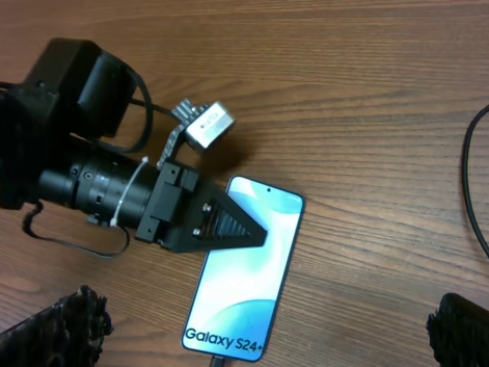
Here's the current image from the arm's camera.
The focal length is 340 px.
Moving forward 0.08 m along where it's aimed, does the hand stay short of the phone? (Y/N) Y
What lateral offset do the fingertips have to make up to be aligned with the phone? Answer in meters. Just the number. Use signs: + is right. -0.030
